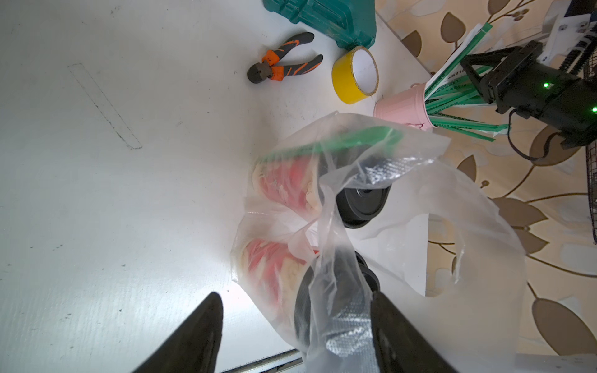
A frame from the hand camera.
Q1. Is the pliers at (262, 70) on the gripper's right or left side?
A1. Hmm, left.

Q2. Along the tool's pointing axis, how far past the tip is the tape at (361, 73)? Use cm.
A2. 41 cm forward.

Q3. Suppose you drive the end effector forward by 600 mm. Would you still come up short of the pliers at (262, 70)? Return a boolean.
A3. False

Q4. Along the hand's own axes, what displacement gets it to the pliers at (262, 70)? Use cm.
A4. Shift 5 cm left, 9 cm up and 29 cm forward.

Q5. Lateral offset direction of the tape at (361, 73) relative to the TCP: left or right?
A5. Should be right.

